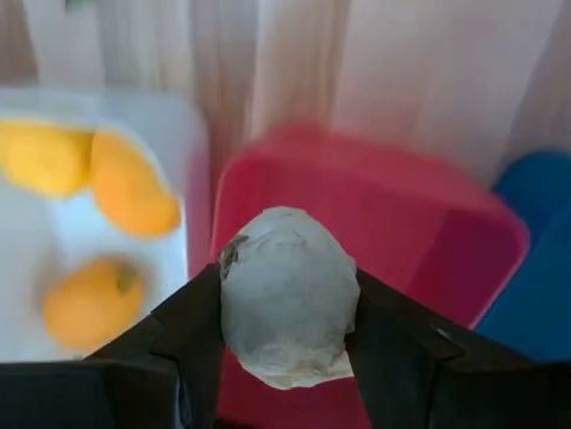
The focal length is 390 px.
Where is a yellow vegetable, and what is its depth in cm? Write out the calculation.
Pixel: (92, 305)
Endpoints: (51, 334), (139, 276)
Size in pixels = √((139 − 51)² + (334 − 276)²) = 105 px
Real size ≈ 6.9 cm
Distance = focal length × real size / size in pixels = 390 × 6.9 / 105 = 25.6 cm
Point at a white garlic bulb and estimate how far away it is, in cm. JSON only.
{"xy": [289, 293], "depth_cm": 9.1}
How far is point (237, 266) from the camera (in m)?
0.096
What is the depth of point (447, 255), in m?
0.210
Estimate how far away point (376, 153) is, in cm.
20.0
